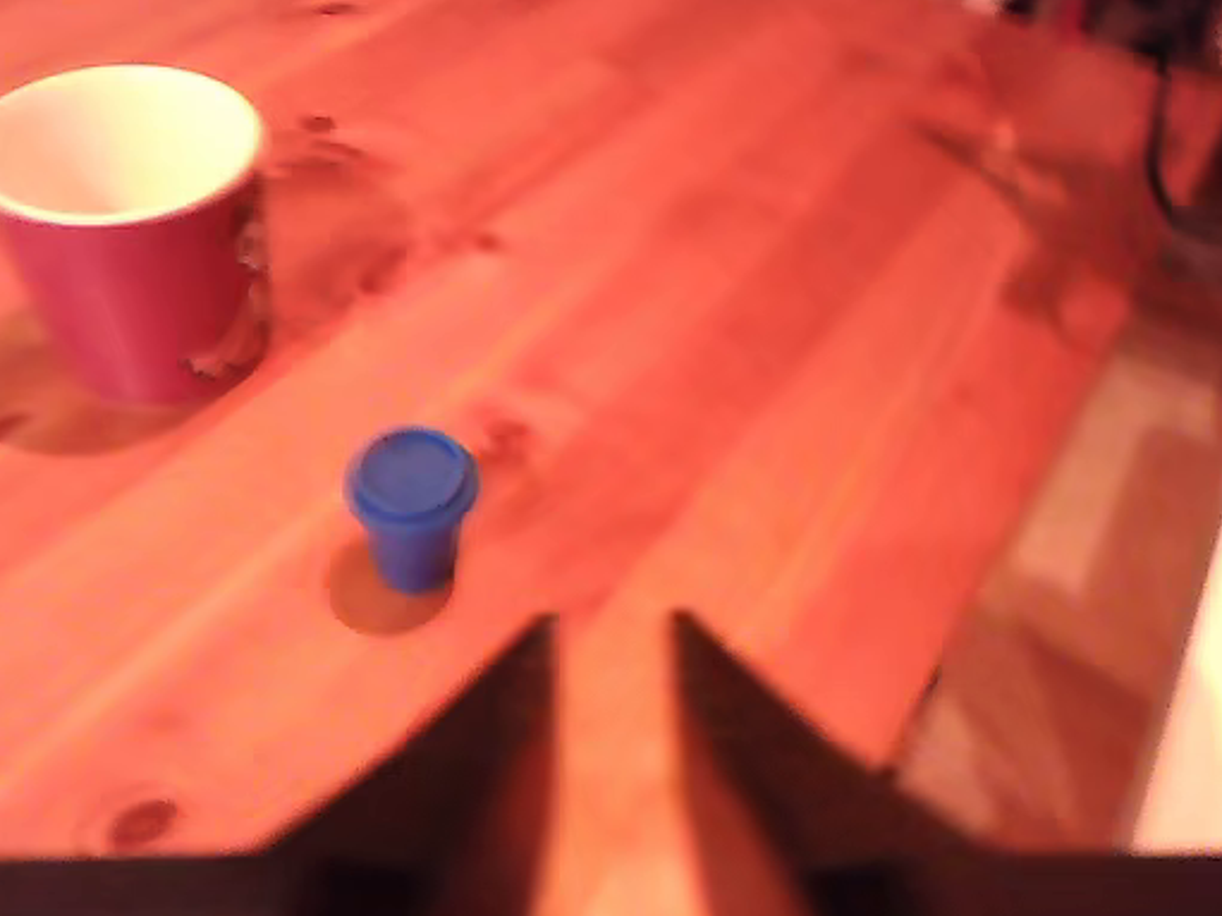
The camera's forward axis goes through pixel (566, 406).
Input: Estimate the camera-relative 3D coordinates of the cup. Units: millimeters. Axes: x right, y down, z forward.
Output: (-122, -48, 294)
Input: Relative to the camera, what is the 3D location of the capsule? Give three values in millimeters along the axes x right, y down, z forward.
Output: (-42, 26, 286)
